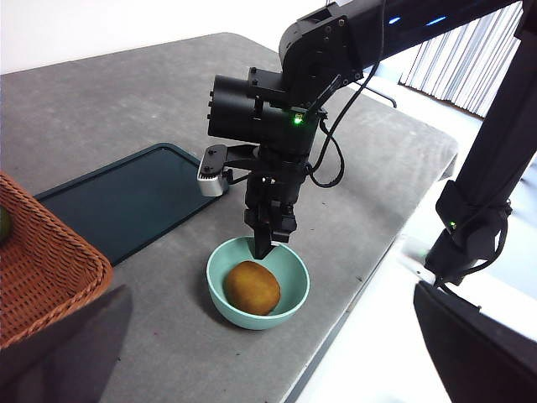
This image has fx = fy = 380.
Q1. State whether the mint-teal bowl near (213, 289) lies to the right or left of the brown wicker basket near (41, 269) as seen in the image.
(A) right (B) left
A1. A

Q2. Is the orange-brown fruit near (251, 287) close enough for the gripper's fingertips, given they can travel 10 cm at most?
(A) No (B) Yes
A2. A

